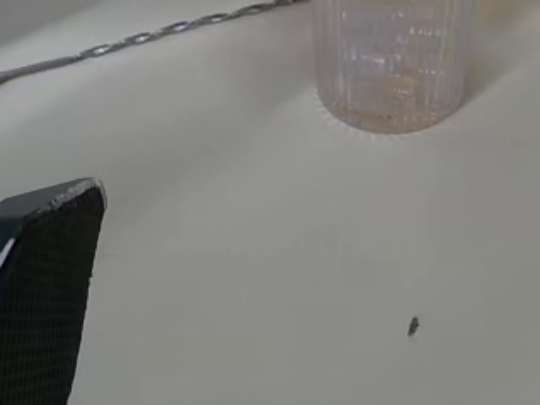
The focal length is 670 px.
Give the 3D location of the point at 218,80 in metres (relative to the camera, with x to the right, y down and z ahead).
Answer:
(-0.024, -0.058, 0.312)

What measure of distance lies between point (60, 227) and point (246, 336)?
0.476ft

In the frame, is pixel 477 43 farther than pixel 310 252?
Yes

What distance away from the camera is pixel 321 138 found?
0.934 feet

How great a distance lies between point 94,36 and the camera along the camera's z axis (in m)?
0.34

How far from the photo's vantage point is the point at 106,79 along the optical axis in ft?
1.04

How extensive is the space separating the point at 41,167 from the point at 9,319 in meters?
0.22

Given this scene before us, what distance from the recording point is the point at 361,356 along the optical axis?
8.57 inches

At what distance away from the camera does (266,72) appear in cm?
31.4

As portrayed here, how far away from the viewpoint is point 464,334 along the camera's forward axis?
0.722ft

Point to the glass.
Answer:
(397, 16)

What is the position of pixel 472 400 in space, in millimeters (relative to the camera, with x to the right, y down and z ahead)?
(61, 60, 206)

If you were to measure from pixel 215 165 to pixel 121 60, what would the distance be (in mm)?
89

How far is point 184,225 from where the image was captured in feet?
0.84

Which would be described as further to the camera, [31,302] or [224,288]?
[224,288]

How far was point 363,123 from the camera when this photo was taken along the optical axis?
0.28 metres

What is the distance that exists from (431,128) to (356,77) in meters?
0.04

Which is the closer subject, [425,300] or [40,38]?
[425,300]
